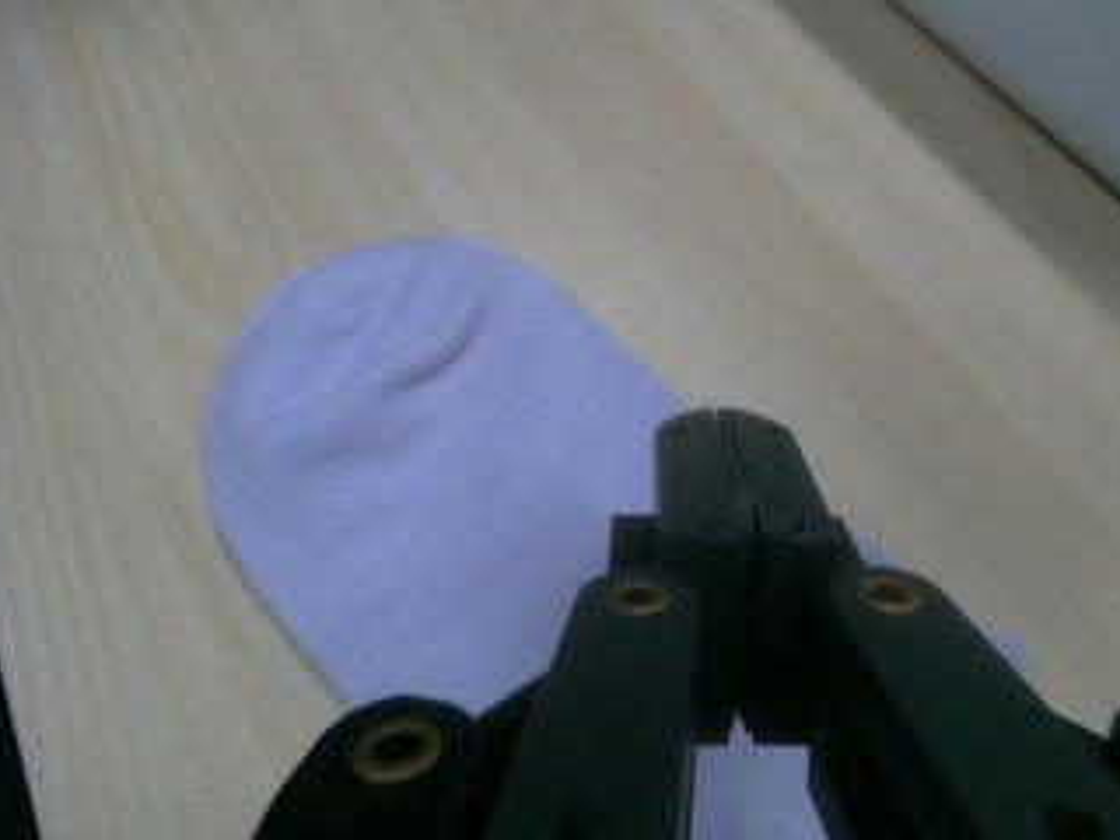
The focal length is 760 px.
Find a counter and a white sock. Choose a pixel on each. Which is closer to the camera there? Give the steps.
Counter: pixel (169, 145), depth: about 19.2 cm
White sock: pixel (414, 474), depth: about 15.3 cm
Depths: 15.3 < 19.2
Closer: white sock
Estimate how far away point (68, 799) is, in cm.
12.2
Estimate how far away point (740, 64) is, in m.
0.21
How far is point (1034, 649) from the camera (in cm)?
14.3
